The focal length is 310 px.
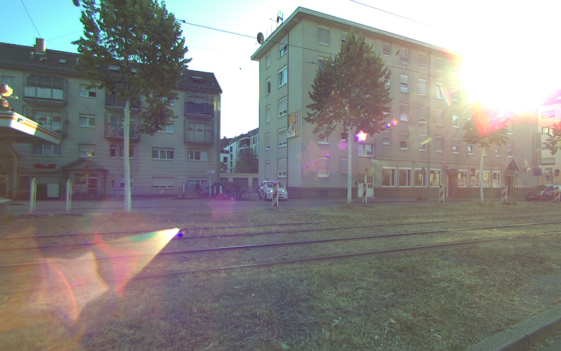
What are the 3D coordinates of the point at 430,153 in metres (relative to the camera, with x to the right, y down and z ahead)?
(15.41, -2.14, 31.90)

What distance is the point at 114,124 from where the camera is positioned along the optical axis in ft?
109

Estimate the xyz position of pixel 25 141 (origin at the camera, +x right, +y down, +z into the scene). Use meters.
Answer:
(-24.28, -3.12, 30.05)

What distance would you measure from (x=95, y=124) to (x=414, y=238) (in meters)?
33.8

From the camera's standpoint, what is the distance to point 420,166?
2780 cm

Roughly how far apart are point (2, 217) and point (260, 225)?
24.8 feet

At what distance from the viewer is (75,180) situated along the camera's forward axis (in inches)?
1285

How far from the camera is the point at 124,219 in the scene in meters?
9.71

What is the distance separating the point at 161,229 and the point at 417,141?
1152 inches

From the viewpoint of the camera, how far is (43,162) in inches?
1200

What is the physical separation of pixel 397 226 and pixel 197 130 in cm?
3068

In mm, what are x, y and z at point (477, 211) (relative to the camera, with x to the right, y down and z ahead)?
(9643, 1671, 15174)

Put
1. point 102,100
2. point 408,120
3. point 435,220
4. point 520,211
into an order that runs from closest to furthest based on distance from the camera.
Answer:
point 435,220, point 520,211, point 408,120, point 102,100

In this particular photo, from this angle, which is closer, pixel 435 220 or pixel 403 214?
pixel 435 220

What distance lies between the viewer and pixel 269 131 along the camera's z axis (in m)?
31.0

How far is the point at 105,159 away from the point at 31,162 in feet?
20.3

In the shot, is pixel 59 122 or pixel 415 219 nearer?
pixel 415 219

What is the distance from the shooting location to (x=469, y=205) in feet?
54.8

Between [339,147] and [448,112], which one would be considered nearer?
[339,147]

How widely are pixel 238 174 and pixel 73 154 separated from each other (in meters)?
20.9

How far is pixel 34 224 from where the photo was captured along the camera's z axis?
8781mm

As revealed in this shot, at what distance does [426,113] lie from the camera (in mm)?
31738

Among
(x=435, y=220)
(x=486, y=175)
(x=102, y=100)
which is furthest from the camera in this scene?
(x=486, y=175)
